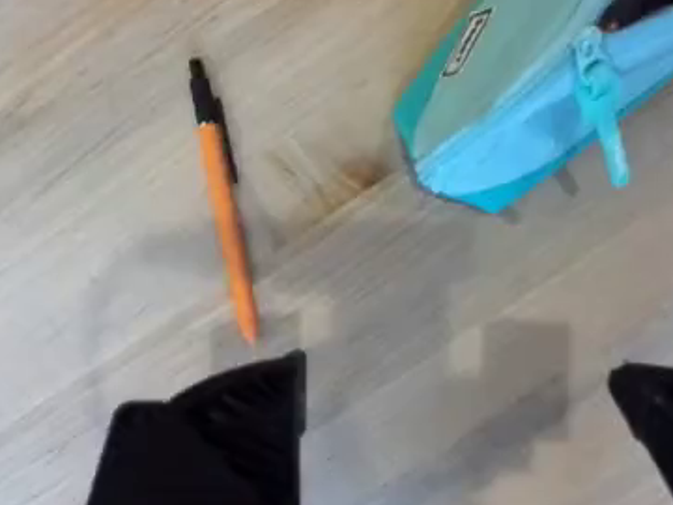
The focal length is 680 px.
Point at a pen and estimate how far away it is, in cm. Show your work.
Pixel: (210, 113)
Opposite edges: (199, 61), (251, 343)
Apparent span = sqrt((251 - 199)^2 + (343 - 61)^2) = 287 px
Real span: about 14.6 cm
Distance = focal length * real span / apparent span = 680 * 14.6 / 287 = 34.6 cm
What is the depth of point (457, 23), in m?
0.355
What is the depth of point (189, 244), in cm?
35.7
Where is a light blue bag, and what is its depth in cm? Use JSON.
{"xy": [529, 83], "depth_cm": 26.7}
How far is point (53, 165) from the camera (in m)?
0.354
